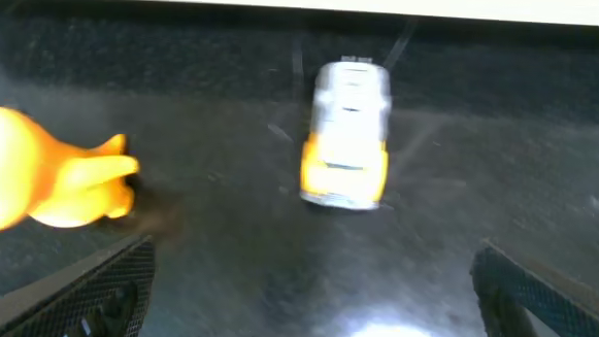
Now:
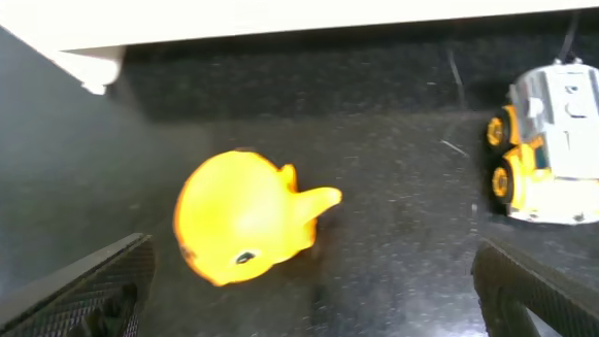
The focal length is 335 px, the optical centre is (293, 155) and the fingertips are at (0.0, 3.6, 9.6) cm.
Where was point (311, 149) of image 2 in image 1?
[148, 122]
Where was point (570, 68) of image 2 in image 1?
[358, 66]
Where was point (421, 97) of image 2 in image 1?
[260, 82]
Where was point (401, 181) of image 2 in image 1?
[224, 160]
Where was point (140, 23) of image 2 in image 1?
out of view
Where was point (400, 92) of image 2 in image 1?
[242, 75]
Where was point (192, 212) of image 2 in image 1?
out of view
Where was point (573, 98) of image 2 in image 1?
[351, 92]
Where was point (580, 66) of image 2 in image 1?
[368, 65]
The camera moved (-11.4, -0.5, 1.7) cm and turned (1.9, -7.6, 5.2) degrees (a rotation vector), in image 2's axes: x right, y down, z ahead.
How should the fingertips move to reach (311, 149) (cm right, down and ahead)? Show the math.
In image 1: (148, 122)
Lens distortion: small
Without the rotation = (148, 122) rotated by (-1.9, 7.6, -5.2) degrees = (197, 145)
Disparity in x = 197 − 311 = -114 px
Pixels from centre = 197 − 293 = -96 px
Depth = (focal length × move right − pixels from centre × move ahead) ÷ disparity = (335 × (-11.4) − (-96) × 1.7) ÷ (-114) = (-3819 − (-163.2)) ÷ (-114) = -3655.8 ÷ (-114) = 32.1 cm
Right of the camera = (x − centre x) × depth ÷ focal length = (311 − 293) × 32.1 ÷ 335 = 1.7 cm
Down from the camera = (y − centre y) × depth ÷ focal length = (149 − 155) × 32.1 ÷ 335 = -0.6 cm
From the fingertips = (right, down, depth) − fingertips = (1.7, -0.6, 32.1) − (0.0, 3.6, 9.6) = (1.7, -4.2, 22.5) cm
Between the fingers? no
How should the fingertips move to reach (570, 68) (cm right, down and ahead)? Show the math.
In image 1: (358, 66)
Lens distortion: small
Without the rotation = (358, 66) rotated by (-1.9, 7.6, -5.2) degrees = (397, 67)
Disparity in x = 397 − 570 = -173 px
Pixels from centre = 397 − 293 = 104 px
Depth = (focal length × move right − pixels from centre × move ahead) ÷ disparity = (335 × (-11.4) − 104 × 1.7) ÷ (-173) = (-3819 − 176.8) ÷ (-173) = -3995.8 ÷ (-173) = 23.1 cm
Right of the camera ≈ 19.3 cm
Down from the camera ≈ -6.1 cm
From the fingertips = (right, down, depth) − fingertips = (19.3, -6.1, 23.1) − (0.0, 3.6, 9.6) = (19.3, -9.7, 13.5) cm
Between the fingers? no
